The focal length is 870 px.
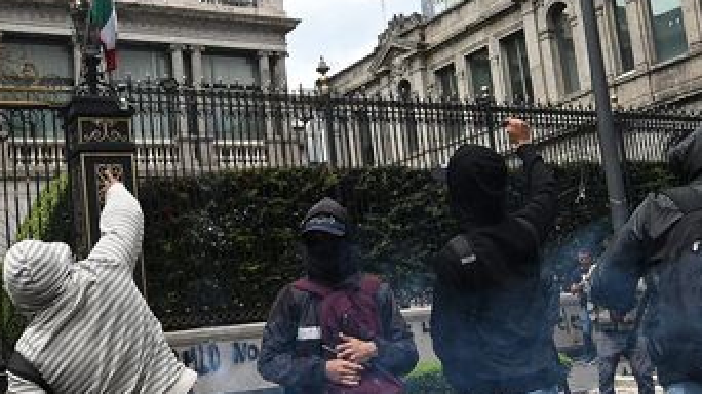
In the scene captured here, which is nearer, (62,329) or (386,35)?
(62,329)

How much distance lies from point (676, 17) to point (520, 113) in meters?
12.1

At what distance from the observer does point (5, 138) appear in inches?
363

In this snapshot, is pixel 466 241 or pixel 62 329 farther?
pixel 466 241

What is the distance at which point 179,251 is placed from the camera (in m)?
10.2

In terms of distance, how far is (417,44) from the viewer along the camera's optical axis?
1233 inches

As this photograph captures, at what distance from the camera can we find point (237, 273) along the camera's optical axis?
417 inches

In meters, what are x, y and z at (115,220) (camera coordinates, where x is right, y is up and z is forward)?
(-0.92, -0.09, 3.32)

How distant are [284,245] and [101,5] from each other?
12.5 ft

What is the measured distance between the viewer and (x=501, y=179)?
12.3ft

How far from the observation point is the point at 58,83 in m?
21.2

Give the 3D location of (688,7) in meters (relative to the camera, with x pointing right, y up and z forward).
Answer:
(8.45, 4.83, 23.04)

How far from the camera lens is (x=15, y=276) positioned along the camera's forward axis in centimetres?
276

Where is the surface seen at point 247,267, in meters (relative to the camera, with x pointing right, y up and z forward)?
(-1.29, -0.87, 10.65)

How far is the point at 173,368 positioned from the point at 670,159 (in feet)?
6.65

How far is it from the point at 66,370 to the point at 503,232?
1.85m

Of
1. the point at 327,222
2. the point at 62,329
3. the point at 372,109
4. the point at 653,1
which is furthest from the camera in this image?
the point at 653,1

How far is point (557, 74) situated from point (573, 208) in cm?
1256

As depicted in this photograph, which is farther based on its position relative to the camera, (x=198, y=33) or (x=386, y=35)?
(x=386, y=35)

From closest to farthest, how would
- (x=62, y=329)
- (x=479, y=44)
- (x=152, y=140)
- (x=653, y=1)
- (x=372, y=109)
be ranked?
(x=62, y=329) → (x=152, y=140) → (x=372, y=109) → (x=653, y=1) → (x=479, y=44)

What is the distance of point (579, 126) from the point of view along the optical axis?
14.7 metres

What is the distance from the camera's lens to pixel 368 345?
3603 millimetres

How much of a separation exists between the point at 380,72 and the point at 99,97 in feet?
80.6
